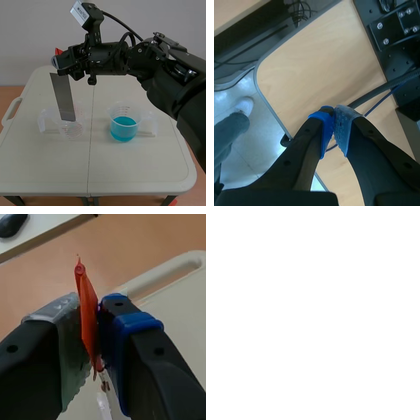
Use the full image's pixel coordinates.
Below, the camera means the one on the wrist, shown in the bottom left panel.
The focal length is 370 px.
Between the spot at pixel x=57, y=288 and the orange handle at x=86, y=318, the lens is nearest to the orange handle at x=86, y=318.
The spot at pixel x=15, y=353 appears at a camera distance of 90 mm.
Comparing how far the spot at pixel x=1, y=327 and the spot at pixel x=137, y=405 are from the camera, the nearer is the spot at pixel x=137, y=405.
